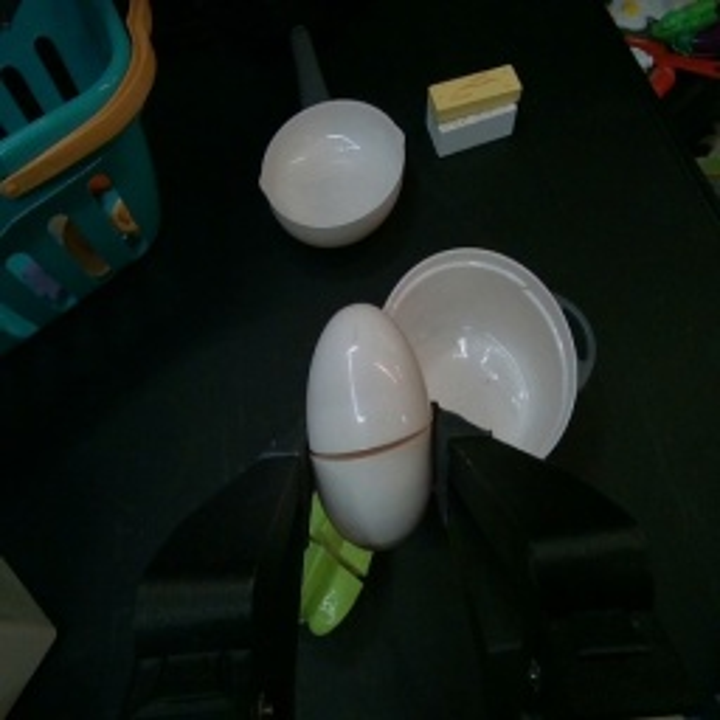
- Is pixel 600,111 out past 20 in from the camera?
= no
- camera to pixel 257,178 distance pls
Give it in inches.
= 15.5
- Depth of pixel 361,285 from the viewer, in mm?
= 345
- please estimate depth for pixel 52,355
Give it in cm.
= 34.6
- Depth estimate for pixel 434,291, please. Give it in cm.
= 29.2
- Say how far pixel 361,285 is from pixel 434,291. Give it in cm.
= 7.3
